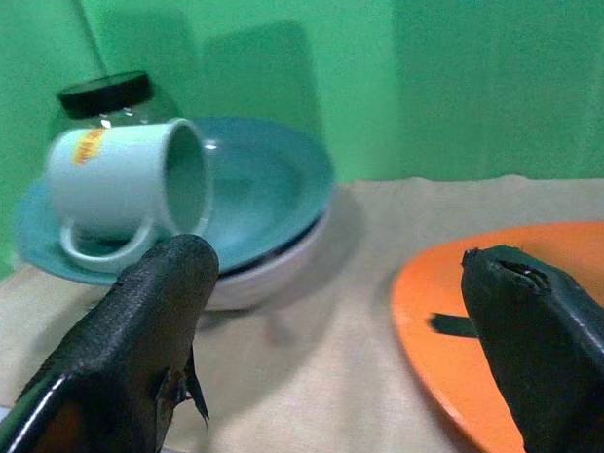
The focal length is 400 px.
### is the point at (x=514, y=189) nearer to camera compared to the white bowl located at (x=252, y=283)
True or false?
false

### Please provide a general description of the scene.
A light-coloured mug lies on its side on a stack of dishes, with a dark-lidded jar behind it. An orange, rounded item with a dark mark rests on the right side of the beige surface, and a green backdrop stands behind everything. Two black gripper fingers extend into the view from the bottom.

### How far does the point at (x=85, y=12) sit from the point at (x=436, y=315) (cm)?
47.1 centimeters

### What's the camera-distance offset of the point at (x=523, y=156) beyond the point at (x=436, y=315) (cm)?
12.4 centimeters

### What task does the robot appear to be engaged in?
Handling or sorting dishes.

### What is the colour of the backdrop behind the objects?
The backdrop is green.

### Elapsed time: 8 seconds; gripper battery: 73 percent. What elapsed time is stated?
The stated elapsed time is 8 seconds.

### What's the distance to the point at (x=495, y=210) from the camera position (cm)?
34.6 centimeters

